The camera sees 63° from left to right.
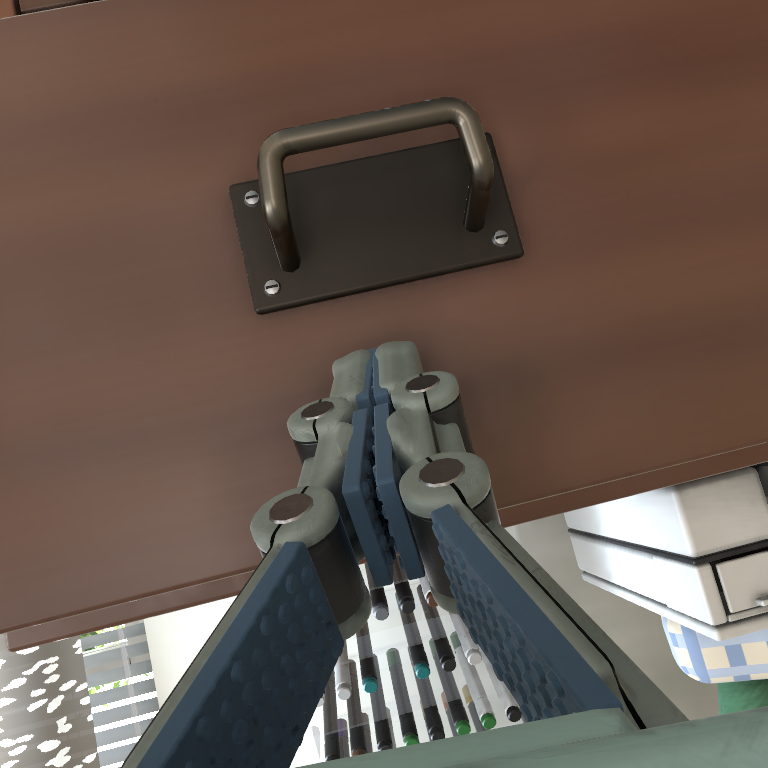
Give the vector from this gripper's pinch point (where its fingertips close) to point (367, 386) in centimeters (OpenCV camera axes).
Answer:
(-0.4, -0.6, -1.4)

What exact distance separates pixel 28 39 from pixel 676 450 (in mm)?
249

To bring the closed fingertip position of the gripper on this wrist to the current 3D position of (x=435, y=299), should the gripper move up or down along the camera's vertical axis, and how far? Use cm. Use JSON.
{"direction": "up", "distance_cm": 3.4}

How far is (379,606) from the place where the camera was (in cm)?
64.2

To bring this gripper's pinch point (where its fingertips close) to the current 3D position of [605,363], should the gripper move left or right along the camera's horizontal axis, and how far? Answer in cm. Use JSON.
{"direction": "right", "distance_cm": 7.0}

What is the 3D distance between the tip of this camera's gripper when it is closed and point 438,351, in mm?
36

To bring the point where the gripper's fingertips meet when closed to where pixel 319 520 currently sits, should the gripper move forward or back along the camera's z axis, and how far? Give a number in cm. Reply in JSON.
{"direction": "back", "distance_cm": 6.3}

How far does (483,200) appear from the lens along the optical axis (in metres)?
0.185

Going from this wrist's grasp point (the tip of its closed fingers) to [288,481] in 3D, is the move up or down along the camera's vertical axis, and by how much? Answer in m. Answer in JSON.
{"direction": "down", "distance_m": 0.022}

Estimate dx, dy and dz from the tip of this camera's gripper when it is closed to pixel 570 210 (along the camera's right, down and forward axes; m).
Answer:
(0.061, -0.064, 0.035)

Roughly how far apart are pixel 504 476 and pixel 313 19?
165 mm

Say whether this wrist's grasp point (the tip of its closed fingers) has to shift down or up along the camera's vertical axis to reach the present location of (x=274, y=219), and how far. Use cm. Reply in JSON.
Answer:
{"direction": "up", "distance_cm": 5.3}

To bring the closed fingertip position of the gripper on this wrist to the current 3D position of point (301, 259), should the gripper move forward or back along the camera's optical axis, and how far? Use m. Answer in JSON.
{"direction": "forward", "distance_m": 0.026}

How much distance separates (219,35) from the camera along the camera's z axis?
21.0cm

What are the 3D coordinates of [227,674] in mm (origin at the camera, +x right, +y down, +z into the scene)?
(-21, 39, 83)

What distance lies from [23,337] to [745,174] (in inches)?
9.42

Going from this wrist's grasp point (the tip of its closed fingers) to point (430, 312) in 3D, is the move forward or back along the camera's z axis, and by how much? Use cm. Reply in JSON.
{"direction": "forward", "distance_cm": 2.8}

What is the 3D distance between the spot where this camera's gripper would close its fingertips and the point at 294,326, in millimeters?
46

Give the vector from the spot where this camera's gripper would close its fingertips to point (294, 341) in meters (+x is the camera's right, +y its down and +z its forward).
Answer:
(-0.028, -0.020, 0.025)

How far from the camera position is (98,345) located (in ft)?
0.632
